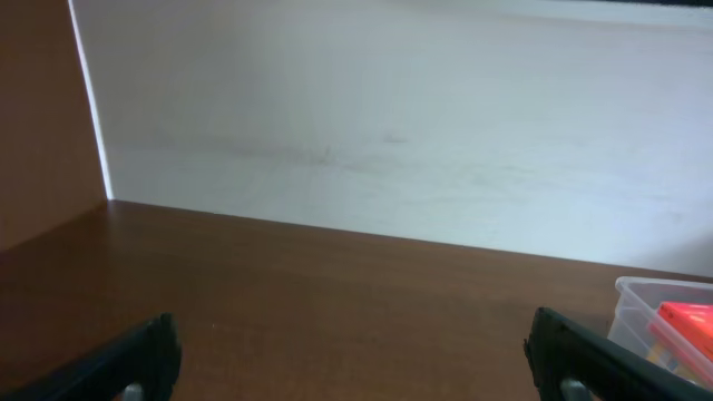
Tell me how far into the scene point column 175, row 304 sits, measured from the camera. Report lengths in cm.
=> 43.6 cm.
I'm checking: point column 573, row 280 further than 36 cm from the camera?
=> Yes.
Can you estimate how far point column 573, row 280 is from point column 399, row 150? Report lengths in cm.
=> 33.7 cm.
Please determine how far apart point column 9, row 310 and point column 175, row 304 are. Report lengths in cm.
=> 17.8 cm.
